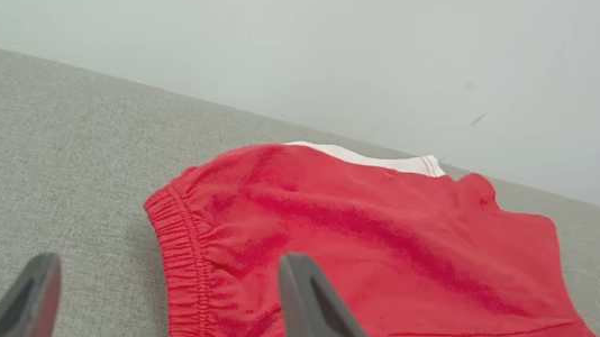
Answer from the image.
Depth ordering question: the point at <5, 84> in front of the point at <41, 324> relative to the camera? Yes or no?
No.

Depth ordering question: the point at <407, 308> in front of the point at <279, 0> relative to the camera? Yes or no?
Yes.

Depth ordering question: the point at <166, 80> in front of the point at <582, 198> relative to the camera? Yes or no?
Yes.

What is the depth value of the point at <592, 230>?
0.495 m.

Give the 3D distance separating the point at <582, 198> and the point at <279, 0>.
0.473 m.

